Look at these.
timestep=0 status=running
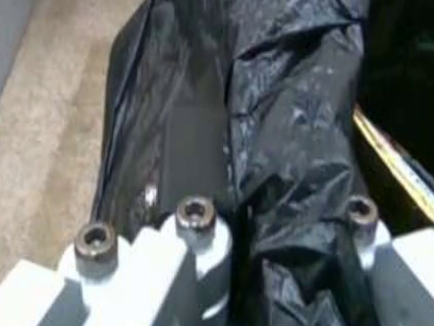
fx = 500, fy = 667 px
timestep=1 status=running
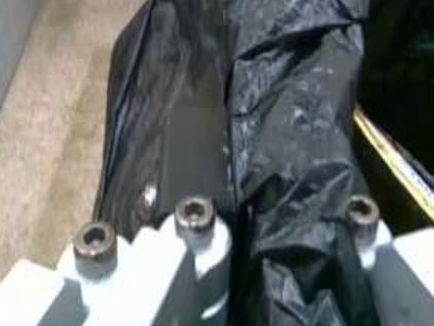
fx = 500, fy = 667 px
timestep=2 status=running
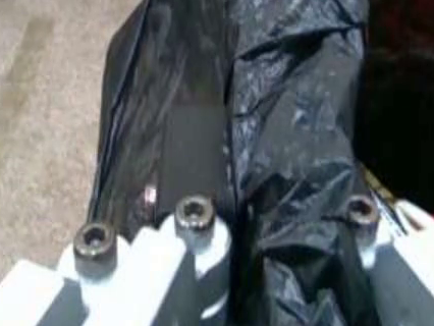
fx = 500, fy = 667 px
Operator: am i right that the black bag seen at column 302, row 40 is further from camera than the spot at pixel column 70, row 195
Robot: No
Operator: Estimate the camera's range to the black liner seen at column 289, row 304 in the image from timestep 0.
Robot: Around 3.5 inches
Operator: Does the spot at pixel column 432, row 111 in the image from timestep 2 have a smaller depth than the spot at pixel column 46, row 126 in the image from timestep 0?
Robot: Yes
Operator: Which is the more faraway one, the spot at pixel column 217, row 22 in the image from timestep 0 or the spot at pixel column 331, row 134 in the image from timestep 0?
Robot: The spot at pixel column 217, row 22 in the image from timestep 0
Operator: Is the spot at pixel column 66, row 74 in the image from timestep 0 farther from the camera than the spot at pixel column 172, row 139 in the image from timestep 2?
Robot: Yes
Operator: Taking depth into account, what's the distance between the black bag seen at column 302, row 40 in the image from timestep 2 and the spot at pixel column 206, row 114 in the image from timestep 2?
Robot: Around 0.9 inches
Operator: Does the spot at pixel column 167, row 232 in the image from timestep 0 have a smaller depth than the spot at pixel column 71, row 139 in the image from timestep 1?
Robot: Yes
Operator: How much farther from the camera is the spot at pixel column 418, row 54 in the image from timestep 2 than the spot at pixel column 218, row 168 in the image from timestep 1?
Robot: 4.4 inches
